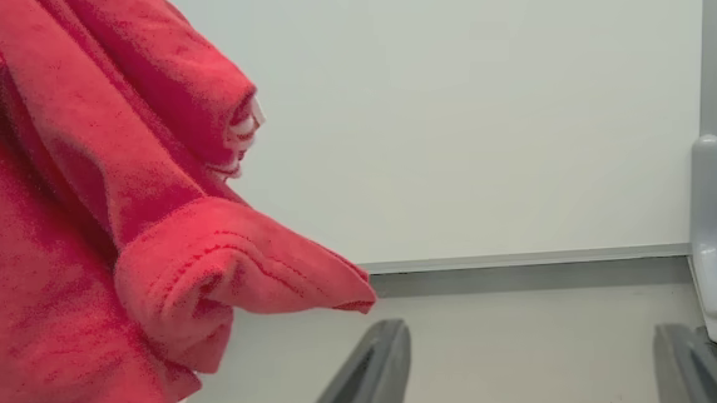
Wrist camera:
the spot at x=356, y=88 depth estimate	34.0 in
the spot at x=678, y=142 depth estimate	29.4 in
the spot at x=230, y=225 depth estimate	6.9 in
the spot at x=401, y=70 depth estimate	32.7 in
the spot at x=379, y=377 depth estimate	3.7 in
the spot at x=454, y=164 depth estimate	34.1 in
